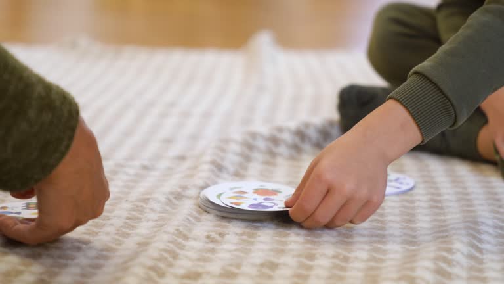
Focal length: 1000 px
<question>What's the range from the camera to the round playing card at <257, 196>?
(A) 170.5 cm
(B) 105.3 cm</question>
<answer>(B) 105.3 cm</answer>
